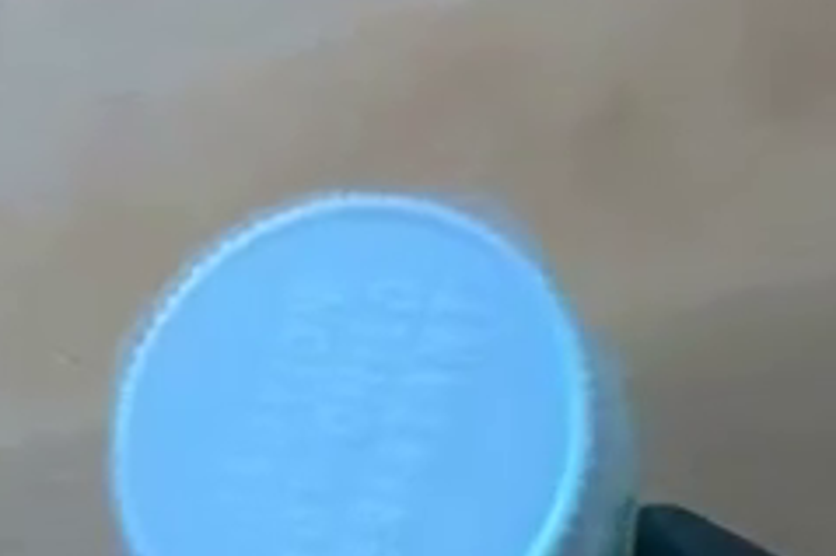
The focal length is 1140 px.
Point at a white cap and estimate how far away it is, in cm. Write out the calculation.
Position in the image: (355, 375)
Edges: (113, 445), (592, 445)
Size in pixels = 592 - 113 = 479 px
True size ≈ 2.6 cm
Distance from the camera = focal length × true size / size in pixels = 1140 × 2.6 / 479 = 6.2 cm
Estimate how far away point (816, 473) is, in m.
0.116
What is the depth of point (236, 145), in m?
0.148
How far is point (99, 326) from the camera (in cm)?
14.5
